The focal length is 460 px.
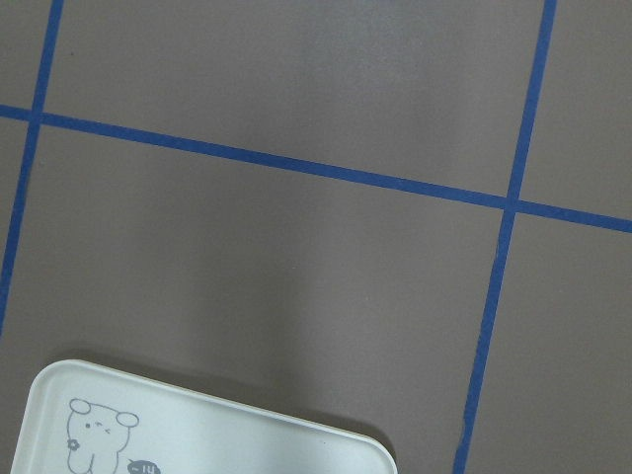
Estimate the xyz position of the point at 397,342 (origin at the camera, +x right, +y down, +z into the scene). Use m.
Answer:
(0.067, 0.088, 0.376)

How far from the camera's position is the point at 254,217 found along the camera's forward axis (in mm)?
378

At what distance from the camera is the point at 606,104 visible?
0.368 m

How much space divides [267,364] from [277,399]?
0.030 m

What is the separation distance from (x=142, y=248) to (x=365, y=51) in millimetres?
246

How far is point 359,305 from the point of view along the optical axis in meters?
0.376

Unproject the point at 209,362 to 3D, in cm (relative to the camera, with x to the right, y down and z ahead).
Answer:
(-8.9, 10.7, 38.0)

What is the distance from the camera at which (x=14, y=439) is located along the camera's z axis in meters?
0.386

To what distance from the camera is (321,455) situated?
375mm

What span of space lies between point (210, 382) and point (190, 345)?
0.036 metres

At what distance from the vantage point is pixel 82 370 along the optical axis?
379mm

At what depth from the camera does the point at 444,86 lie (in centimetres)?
37.2

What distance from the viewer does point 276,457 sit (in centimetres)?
37.6

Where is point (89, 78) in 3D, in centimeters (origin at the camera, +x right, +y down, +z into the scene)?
(-18.9, -13.1, 38.0)

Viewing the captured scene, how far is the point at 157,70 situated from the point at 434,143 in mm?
237

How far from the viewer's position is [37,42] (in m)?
0.381

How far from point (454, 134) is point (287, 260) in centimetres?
17.1

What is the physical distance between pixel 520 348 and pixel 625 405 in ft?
0.320
